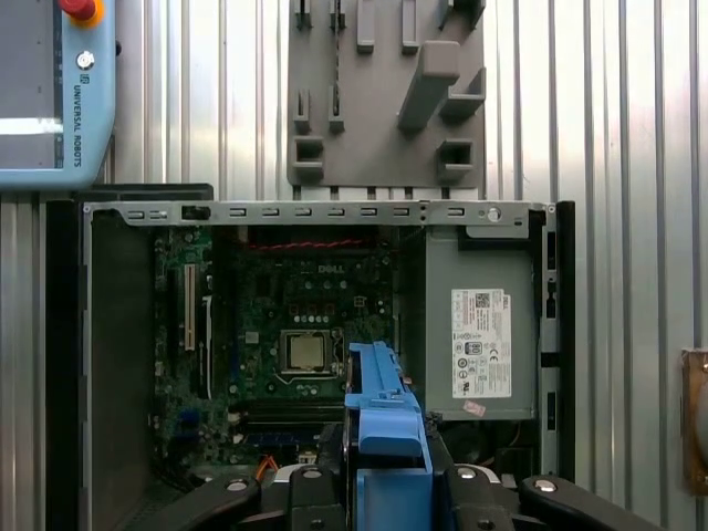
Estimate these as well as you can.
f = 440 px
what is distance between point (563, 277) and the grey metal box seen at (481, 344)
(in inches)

2.9 in

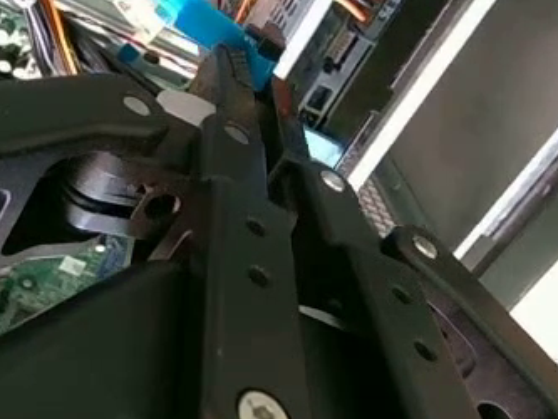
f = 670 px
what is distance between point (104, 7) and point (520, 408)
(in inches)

10.8 in

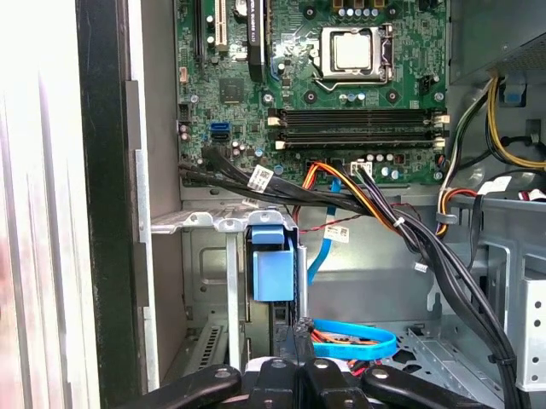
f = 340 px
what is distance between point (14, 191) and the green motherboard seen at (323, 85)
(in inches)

12.3 in

